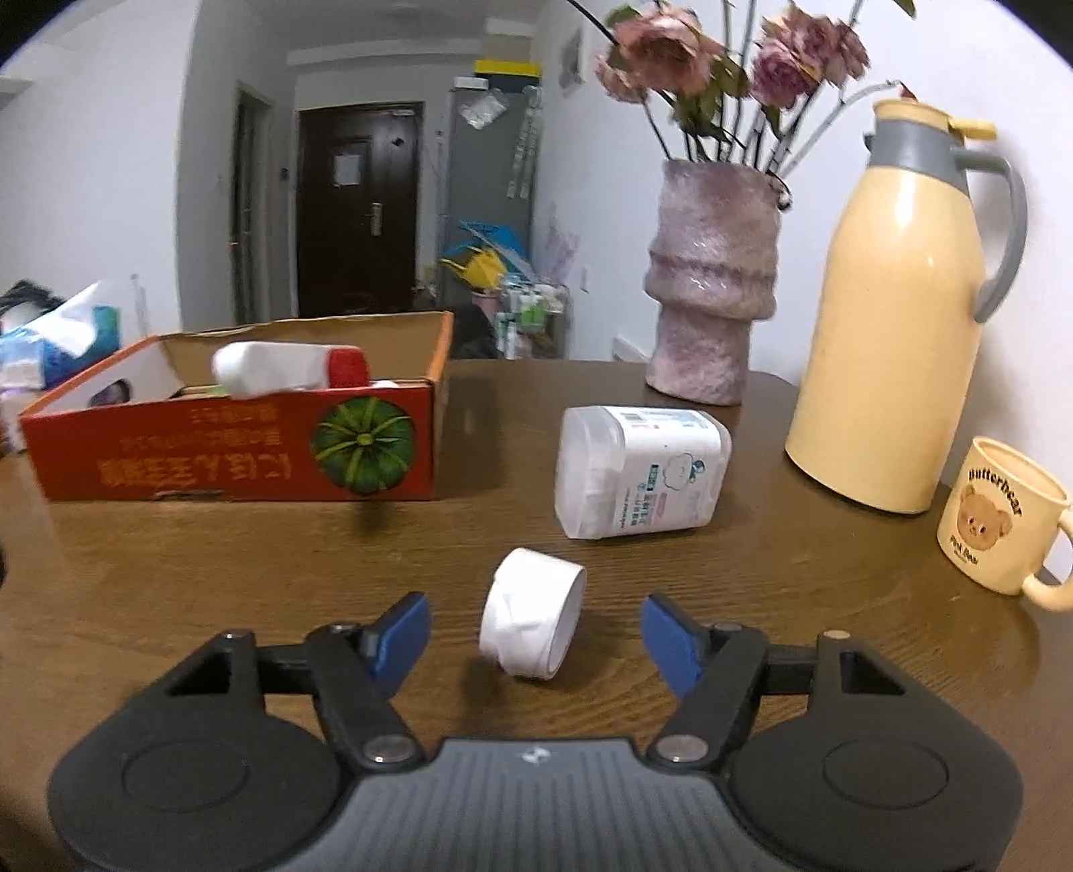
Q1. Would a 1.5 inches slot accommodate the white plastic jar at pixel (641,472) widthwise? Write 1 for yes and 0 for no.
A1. 0

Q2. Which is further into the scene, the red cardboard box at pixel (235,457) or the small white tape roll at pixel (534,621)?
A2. the red cardboard box

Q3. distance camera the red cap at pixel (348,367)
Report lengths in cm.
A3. 33.8 centimetres

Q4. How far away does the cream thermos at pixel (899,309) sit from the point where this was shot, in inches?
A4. 10.0 inches

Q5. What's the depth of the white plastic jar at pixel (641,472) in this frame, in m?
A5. 0.242 metres

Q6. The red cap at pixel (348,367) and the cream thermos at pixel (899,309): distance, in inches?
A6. 15.3 inches

